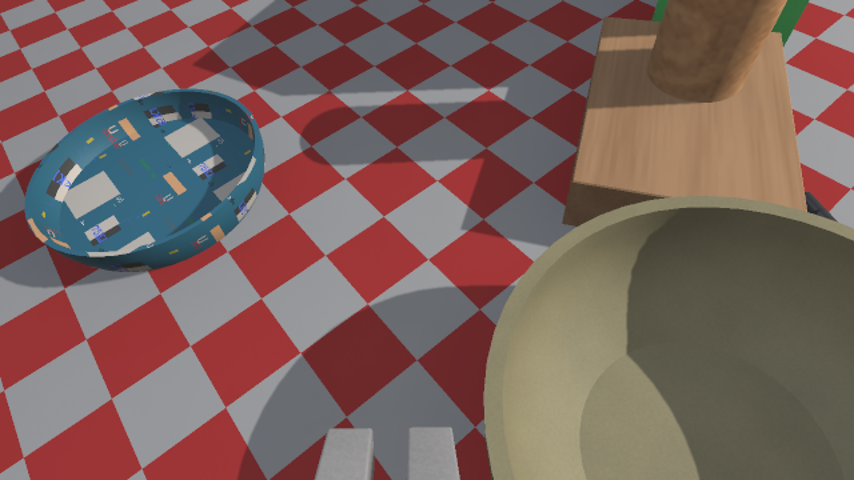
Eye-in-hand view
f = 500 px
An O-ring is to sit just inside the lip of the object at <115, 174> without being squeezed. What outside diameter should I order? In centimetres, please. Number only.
9.4
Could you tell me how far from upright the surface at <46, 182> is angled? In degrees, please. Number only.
7
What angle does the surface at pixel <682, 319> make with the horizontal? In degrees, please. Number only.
33
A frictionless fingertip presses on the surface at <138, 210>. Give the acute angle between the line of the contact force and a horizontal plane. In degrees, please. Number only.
90
